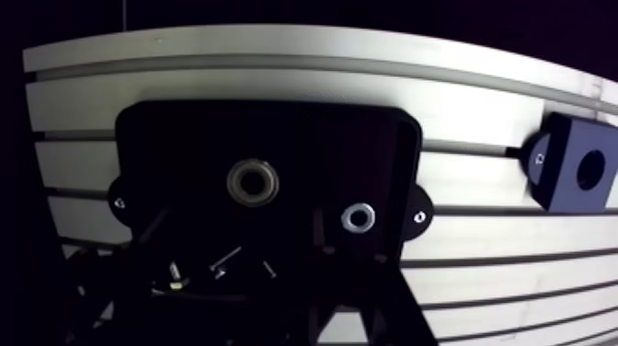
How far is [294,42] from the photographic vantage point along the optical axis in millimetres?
206

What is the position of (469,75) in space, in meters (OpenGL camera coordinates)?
(0.114, 0.074, -0.218)

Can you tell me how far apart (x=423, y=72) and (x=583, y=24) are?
0.499 feet

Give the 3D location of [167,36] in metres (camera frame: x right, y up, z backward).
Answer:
(-0.089, 0.095, -0.202)

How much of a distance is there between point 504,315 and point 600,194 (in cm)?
15.8

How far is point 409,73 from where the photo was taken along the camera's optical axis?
21.9 centimetres

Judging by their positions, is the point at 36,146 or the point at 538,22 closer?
the point at 538,22

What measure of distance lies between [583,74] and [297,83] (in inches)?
8.97

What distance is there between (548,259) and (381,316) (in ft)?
0.937

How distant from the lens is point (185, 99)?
0.714 ft

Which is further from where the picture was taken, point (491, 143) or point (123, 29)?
point (491, 143)

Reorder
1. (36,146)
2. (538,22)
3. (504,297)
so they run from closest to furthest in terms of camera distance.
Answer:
(538,22)
(36,146)
(504,297)

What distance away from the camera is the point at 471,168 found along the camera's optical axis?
0.786ft

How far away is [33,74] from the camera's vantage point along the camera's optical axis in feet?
0.694

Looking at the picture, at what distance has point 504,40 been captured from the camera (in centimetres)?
20.3

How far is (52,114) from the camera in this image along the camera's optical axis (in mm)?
221

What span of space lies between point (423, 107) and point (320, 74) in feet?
0.235

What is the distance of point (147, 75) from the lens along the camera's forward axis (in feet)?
0.698

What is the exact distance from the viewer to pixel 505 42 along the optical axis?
203 millimetres

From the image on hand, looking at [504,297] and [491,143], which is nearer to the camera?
[491,143]

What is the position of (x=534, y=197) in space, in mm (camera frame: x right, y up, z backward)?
(186, -12, -242)

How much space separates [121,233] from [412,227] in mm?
229

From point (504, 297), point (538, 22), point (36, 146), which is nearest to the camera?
point (538, 22)
